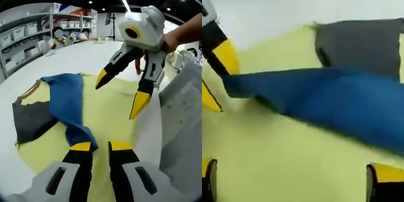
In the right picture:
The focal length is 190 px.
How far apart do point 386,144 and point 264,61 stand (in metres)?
0.185

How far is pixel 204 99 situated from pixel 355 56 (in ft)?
0.645

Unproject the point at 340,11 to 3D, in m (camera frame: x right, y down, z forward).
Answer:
(0.080, -0.181, 0.363)

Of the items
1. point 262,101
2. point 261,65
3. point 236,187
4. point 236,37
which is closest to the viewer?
point 236,187

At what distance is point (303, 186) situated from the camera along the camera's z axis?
159 millimetres

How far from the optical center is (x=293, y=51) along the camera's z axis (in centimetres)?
27.2

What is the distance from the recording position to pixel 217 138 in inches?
7.16

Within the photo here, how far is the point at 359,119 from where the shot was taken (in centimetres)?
18.7

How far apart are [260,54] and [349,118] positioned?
0.513 ft

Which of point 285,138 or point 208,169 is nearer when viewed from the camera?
point 208,169

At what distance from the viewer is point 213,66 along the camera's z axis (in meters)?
0.162

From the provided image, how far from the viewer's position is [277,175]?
0.164 m

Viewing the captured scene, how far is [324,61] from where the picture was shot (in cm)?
25.7

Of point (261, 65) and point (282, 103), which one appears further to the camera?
point (261, 65)

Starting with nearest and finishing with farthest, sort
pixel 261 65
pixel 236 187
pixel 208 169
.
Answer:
pixel 208 169 → pixel 236 187 → pixel 261 65

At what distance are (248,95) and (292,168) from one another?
3.15 inches

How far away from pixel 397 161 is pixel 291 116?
12.1 cm

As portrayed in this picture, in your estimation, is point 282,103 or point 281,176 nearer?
point 281,176

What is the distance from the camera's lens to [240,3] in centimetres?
38.4

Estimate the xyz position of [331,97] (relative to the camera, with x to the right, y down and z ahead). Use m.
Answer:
(0.030, -0.004, 0.202)

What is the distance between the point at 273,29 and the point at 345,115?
201 millimetres

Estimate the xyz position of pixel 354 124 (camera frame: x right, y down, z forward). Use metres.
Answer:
(0.050, 0.024, 0.186)

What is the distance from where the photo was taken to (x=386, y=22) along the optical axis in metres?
0.320
